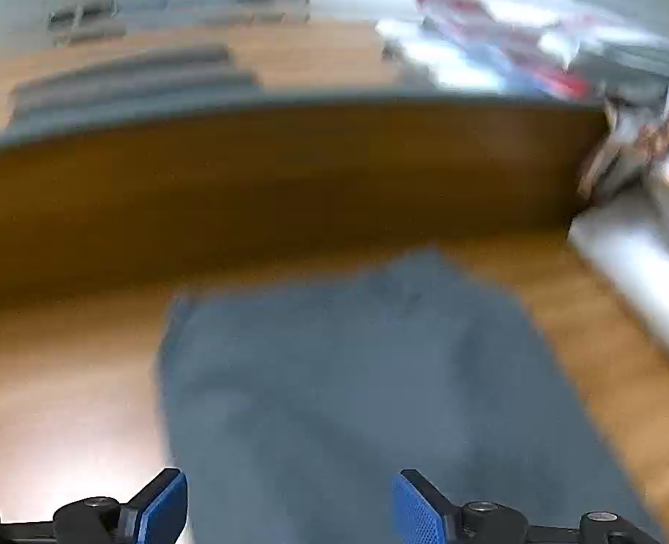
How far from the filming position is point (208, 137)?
0.36 m

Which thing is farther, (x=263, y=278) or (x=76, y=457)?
(x=263, y=278)

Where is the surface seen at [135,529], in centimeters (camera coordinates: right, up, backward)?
(-3.6, -4.6, -8.6)

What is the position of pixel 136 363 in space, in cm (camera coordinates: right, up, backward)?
(-13.4, -6.1, -34.7)

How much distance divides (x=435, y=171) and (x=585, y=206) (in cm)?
17.7

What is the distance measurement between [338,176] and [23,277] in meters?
0.25

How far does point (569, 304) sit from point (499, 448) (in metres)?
0.18

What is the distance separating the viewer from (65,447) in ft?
0.95

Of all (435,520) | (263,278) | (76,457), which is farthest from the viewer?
(263,278)

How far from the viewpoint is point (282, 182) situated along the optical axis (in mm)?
397

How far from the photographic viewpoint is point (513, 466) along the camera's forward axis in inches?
11.52

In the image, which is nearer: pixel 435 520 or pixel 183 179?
pixel 435 520

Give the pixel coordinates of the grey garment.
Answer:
(358, 408)

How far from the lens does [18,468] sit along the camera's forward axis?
274mm

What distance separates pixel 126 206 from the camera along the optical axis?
1.205 ft

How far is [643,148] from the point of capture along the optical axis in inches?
16.18

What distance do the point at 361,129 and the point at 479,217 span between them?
0.503 ft

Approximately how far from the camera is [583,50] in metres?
0.43
